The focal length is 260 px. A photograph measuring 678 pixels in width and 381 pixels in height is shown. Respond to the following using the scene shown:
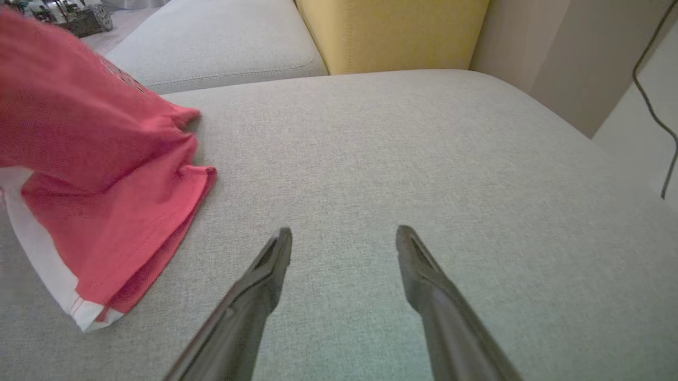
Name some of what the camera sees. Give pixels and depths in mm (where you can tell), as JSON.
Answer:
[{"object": "garment", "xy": [106, 211], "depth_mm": 218}, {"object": "dark cable", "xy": [650, 107]}]

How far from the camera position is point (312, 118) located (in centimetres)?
32.9

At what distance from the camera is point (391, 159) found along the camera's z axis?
0.274 m

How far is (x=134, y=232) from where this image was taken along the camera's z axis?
0.206m

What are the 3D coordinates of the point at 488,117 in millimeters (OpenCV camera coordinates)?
(185, -92, 329)

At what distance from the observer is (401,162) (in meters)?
0.270

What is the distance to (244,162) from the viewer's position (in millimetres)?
273

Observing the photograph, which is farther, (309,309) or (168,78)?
(168,78)

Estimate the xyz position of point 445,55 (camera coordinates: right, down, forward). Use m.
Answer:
(0.215, -0.278, 0.537)

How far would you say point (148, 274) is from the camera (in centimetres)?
19.0

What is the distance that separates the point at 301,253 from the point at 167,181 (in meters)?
0.143

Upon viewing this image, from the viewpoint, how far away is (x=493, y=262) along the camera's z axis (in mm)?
198

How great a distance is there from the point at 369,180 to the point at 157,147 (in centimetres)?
20.8

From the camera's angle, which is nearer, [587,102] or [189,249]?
[189,249]

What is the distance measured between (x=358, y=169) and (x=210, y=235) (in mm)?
146

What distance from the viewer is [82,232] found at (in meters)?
0.205

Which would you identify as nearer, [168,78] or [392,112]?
[392,112]

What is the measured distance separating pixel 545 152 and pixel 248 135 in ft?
1.084
